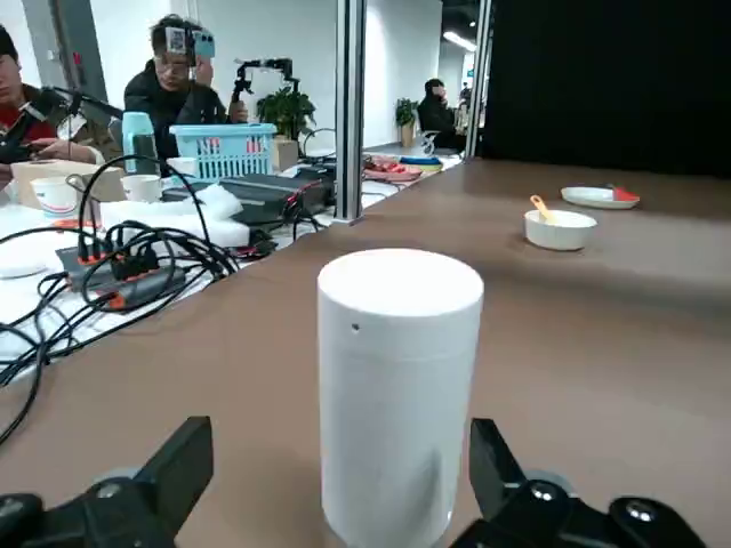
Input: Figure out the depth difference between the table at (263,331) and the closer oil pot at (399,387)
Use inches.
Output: 13.2 inches
